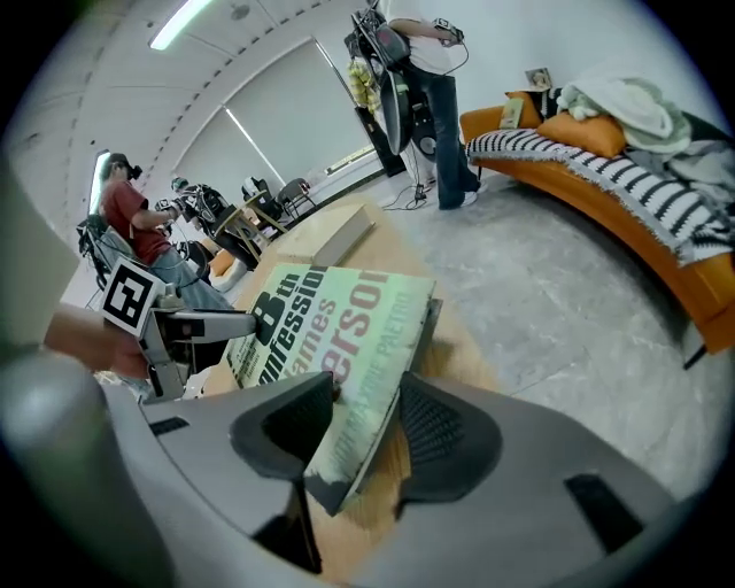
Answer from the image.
Does the spot at 362,163 or the spot at 513,294 sit farther from the camera?
the spot at 362,163
As seen in the photo, which lies farther from the camera: the spot at 271,222 or the spot at 400,240?
the spot at 271,222
What distance is there between the spot at 340,262 and the spot at 513,294, in cm?
65 centimeters
